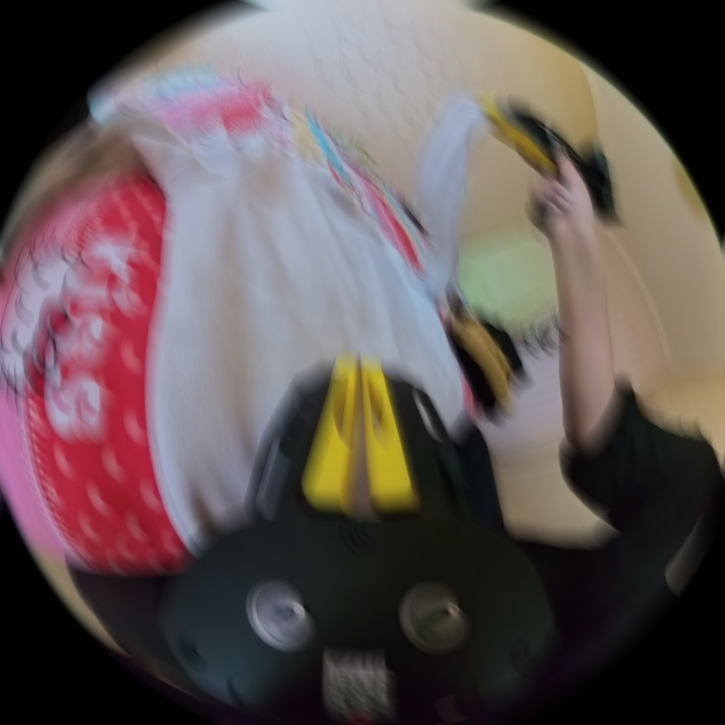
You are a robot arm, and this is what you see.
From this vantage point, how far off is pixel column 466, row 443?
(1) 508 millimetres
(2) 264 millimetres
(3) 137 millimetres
1
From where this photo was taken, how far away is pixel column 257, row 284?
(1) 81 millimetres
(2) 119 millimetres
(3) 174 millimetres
2
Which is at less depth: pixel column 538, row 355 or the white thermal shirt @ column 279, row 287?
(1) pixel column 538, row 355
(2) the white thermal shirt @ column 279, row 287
2
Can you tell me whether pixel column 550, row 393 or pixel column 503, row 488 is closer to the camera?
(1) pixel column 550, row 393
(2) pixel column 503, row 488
2
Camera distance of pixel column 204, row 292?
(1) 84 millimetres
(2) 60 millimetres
1
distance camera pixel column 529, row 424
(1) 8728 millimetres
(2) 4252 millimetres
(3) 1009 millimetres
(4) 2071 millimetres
4
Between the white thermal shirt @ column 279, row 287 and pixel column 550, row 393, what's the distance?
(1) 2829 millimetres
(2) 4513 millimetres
1
